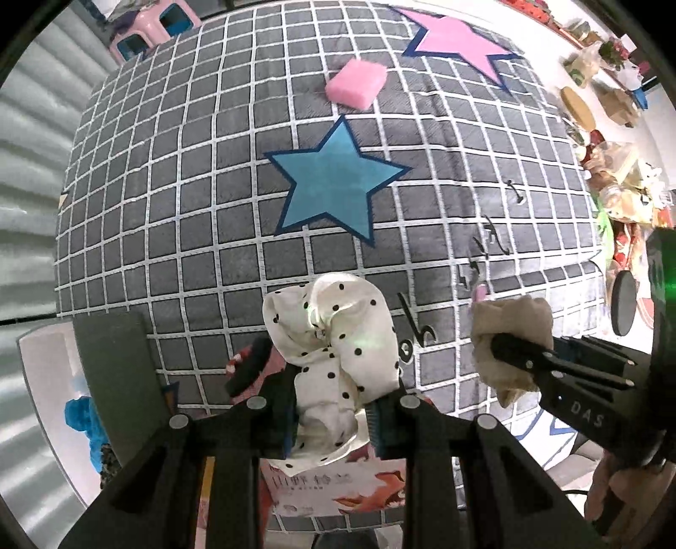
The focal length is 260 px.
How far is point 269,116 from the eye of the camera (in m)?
0.215

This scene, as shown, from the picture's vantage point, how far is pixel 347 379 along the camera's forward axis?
83mm

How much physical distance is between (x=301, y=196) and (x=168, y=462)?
21.5 cm

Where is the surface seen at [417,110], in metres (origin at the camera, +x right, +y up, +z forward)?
(0.089, 0.186, 0.215)

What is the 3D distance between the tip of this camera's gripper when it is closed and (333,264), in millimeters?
105

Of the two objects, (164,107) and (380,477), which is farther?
(164,107)

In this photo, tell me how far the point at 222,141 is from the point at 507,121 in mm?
330

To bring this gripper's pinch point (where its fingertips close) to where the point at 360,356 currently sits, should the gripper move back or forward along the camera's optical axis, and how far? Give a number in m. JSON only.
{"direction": "back", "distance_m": 0.047}

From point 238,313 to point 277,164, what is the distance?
141 mm

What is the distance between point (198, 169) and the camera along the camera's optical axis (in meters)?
0.218

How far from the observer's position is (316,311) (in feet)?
0.305

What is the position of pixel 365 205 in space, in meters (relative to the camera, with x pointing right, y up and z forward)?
(0.030, 0.073, 0.219)

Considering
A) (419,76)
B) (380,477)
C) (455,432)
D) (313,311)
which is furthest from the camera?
(419,76)

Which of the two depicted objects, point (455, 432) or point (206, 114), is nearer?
point (455, 432)

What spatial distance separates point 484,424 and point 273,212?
215mm

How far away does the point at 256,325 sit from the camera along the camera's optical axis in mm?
221

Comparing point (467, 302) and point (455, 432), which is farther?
point (467, 302)

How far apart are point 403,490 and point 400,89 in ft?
1.275

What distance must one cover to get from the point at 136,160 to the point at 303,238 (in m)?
0.236

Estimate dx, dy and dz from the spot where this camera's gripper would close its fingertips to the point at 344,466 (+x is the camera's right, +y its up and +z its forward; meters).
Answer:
(0.009, -0.096, 0.028)

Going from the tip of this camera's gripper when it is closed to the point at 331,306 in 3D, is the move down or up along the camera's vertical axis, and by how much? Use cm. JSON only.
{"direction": "up", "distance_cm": 2.8}

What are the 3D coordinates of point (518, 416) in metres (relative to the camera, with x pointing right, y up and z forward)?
(0.222, -0.152, 0.222)

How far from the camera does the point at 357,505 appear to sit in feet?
0.523

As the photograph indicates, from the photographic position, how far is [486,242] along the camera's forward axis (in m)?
0.219

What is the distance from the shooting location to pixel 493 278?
219 millimetres

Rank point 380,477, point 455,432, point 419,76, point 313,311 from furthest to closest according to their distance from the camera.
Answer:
1. point 419,76
2. point 380,477
3. point 313,311
4. point 455,432

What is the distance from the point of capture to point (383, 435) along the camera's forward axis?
0.069m
